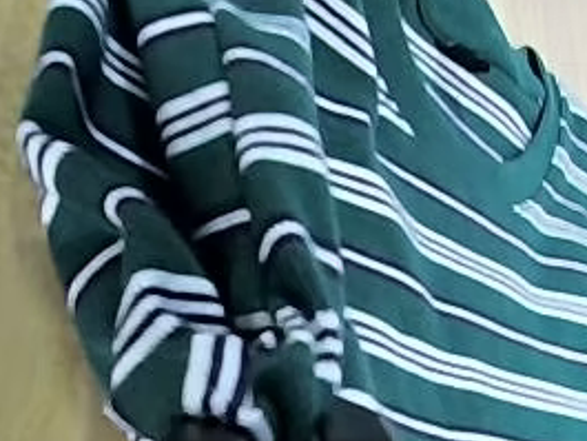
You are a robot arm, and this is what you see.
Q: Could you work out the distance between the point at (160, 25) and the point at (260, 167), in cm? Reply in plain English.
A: The Euclidean distance from the point at (160, 25) to the point at (260, 167) measures 4.5 centimetres.
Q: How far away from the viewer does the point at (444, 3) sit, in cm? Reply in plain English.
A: From the viewpoint of this photo, the point at (444, 3) is 29.8 centimetres away.
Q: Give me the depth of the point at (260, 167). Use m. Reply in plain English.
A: From where the picture was taken, the point at (260, 167) is about 0.123 metres away.
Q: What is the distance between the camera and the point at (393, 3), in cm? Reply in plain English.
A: From where the picture was taken, the point at (393, 3) is about 26.2 centimetres away.
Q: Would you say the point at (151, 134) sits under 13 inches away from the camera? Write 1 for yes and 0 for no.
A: 1
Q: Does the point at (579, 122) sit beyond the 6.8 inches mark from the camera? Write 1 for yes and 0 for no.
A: 1
